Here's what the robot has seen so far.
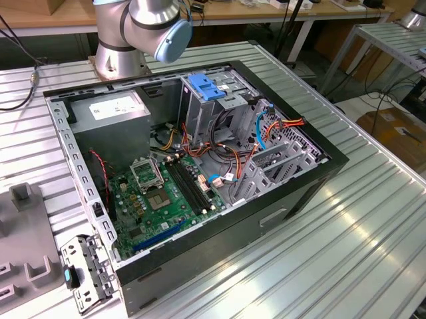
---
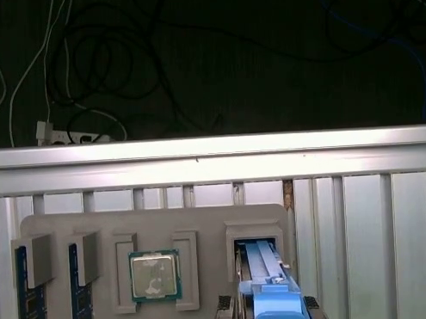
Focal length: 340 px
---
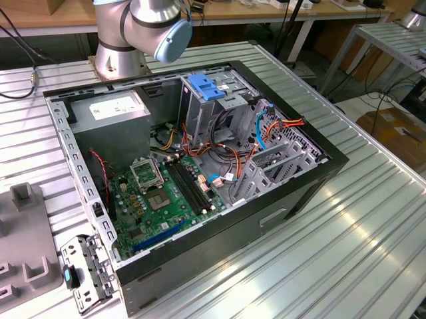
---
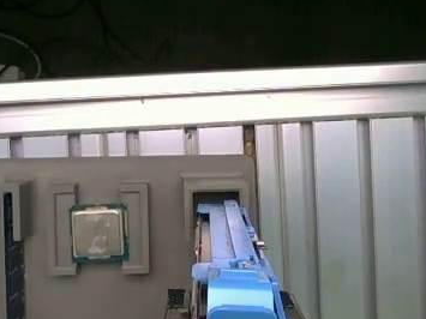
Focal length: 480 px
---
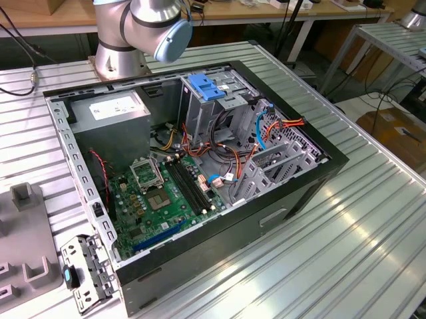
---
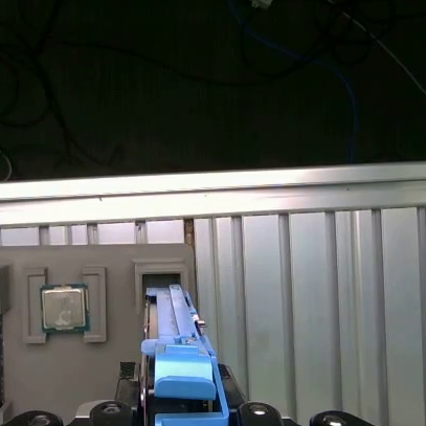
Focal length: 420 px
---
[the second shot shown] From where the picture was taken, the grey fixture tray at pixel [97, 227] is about 0.260 m away.
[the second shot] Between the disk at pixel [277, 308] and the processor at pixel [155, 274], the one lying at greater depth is the processor.
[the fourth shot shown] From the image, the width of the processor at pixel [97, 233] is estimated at 0.035 m.
